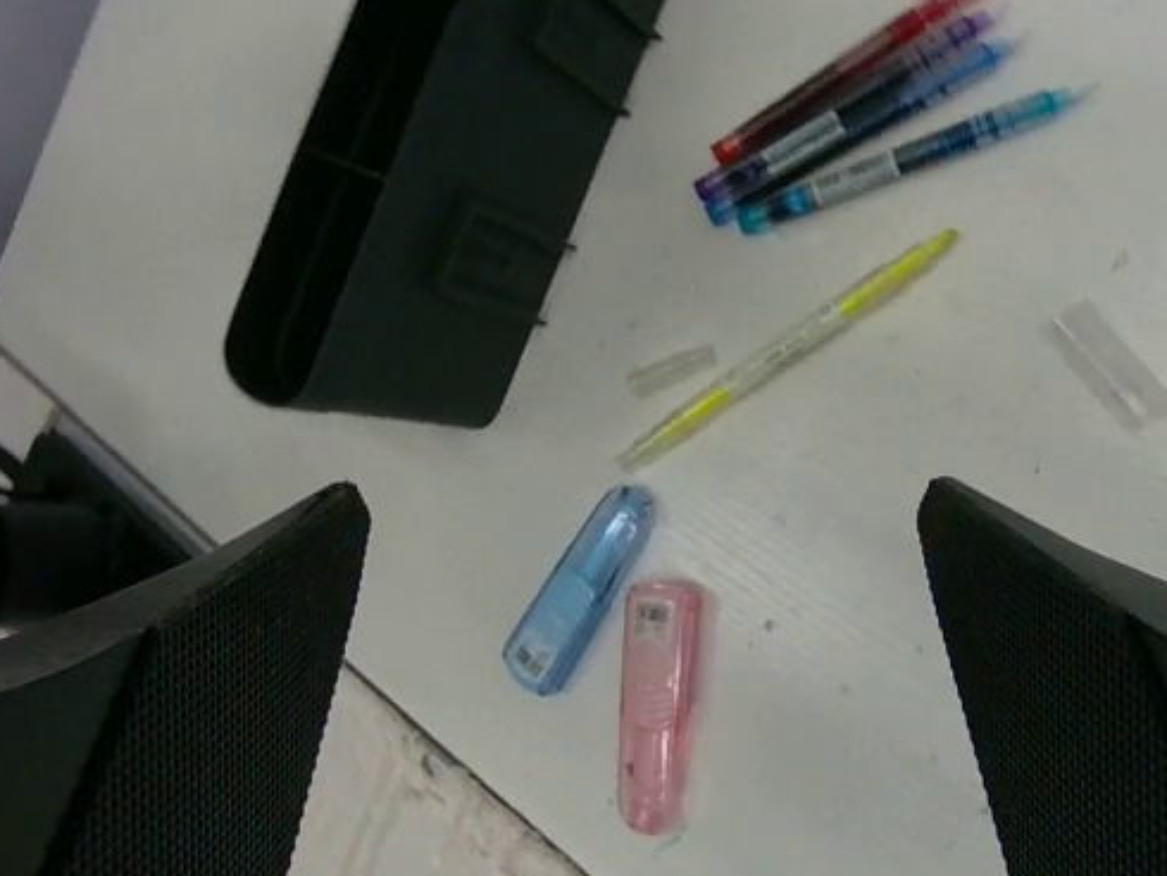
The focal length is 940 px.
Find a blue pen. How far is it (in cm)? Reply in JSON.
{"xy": [1032, 110], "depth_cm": 29.6}
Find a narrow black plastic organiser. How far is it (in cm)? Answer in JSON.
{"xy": [498, 36], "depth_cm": 31.6}
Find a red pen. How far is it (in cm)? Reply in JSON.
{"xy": [810, 96], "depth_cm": 33.5}
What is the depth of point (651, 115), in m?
0.376
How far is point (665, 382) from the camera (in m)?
0.352
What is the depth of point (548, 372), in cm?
38.1
